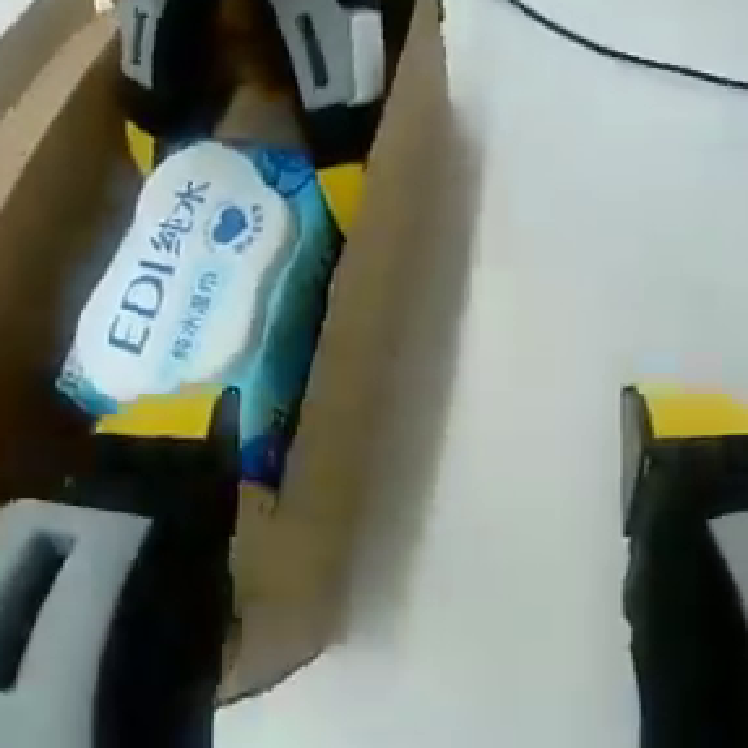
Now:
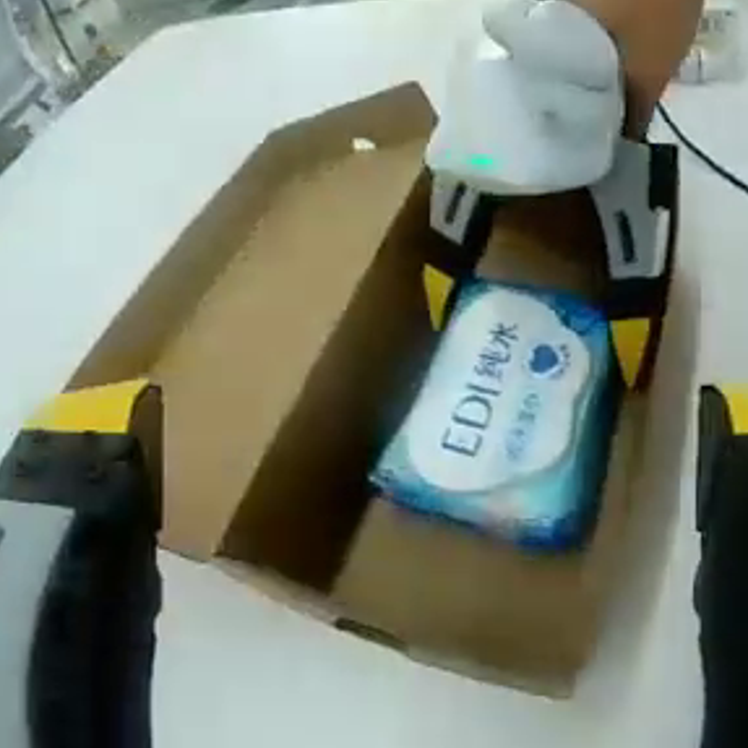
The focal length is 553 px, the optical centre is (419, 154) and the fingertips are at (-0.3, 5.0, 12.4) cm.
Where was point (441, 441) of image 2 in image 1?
[108, 335]
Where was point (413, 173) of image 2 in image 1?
[120, 24]
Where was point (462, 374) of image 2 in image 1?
[139, 249]
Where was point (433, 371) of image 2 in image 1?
[119, 252]
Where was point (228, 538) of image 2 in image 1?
out of view
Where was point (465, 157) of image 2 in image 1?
out of view
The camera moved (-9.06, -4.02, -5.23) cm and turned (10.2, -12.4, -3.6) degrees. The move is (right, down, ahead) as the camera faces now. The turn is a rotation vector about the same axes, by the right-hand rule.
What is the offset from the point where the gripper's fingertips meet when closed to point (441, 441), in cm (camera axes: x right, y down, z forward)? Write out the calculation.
Same point in image 1: (108, 335)
Lens distortion: too large to triangulate
Depth by eye ≈ 22.8 cm
Right of the camera ≈ 1.0 cm
Down from the camera ≈ 13.1 cm
Offset = (right, down, depth) − fingertips = (1.0, 13.1, 22.8) − (-0.3, 5.0, 12.4) = (1.3, 8.1, 10.4) cm
Is that point where the fingertips would close? no
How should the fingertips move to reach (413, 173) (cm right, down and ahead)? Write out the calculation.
Same point in image 1: (120, 24)
Lens distortion: too large to triangulate
Depth by eye ≈ 34.3 cm
Right of the camera = (x − centre x) × depth / focal length = (413 − 419) × 34.3 / 553 = -0.4 cm
Down from the camera = (y − centre y) × depth / focal length = (173 − 154) × 34.3 / 553 = 1.2 cm
Offset = (right, down, depth) − fingertips = (-0.4, 1.2, 34.3) − (-0.3, 5.0, 12.4) = (-0.1, -3.8, 21.9) cm
Is that point where the fingertips would close? no
